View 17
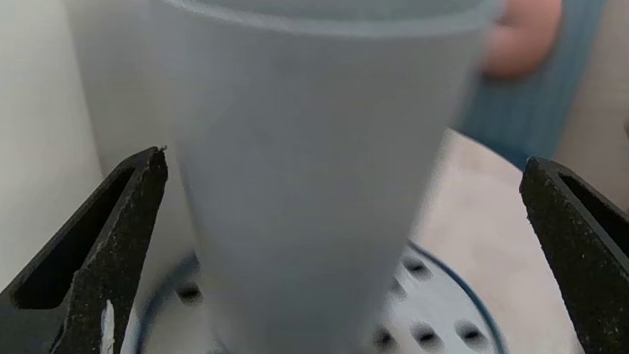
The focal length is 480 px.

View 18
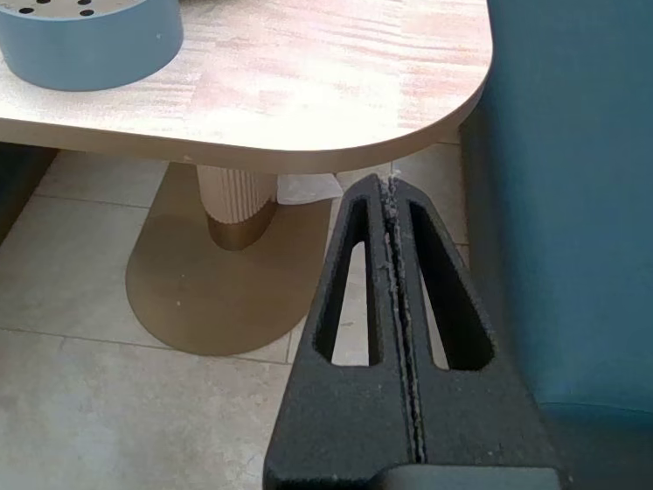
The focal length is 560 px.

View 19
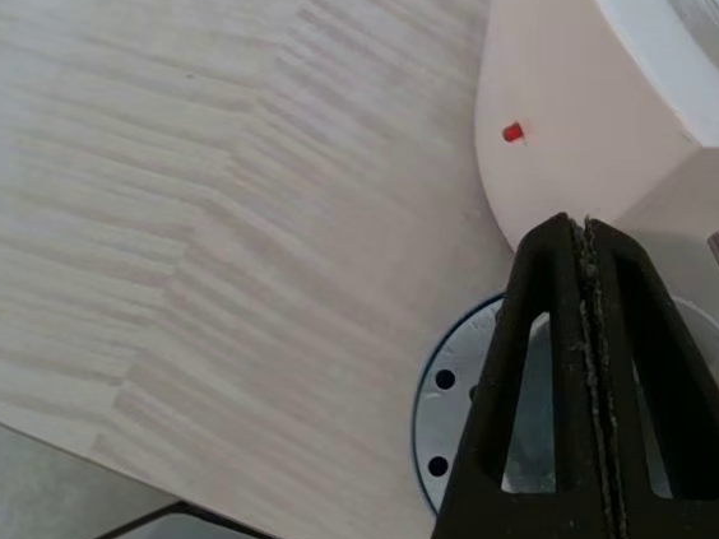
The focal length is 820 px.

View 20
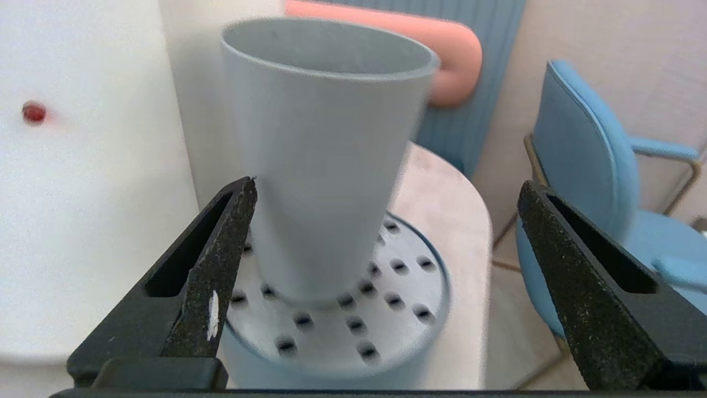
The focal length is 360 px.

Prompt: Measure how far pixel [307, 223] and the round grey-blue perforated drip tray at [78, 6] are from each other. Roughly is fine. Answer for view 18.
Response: around 0.94 m

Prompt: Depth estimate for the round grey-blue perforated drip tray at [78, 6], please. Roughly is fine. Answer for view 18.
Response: around 0.33 m

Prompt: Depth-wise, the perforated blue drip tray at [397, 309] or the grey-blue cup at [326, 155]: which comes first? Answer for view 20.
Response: the grey-blue cup

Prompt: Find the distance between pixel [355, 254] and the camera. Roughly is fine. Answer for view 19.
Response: around 0.39 m

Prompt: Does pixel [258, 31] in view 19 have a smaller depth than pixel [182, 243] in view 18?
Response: yes

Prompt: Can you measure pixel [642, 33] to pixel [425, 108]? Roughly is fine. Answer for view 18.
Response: around 0.88 m

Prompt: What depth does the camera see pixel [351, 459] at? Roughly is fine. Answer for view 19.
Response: around 0.38 m

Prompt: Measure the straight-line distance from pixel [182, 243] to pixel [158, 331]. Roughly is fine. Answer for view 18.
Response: around 0.21 m

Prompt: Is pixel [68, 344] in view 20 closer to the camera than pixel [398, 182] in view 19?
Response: yes

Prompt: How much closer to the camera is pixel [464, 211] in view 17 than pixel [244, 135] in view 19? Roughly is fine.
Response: 0.07 m

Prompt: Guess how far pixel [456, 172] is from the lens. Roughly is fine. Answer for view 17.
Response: around 0.38 m

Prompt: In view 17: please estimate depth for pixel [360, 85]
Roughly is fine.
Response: around 0.09 m

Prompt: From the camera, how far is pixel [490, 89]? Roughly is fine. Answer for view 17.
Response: around 1.04 m

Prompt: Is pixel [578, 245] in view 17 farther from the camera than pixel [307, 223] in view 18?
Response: no

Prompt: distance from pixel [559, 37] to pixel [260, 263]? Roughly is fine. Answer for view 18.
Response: around 0.72 m

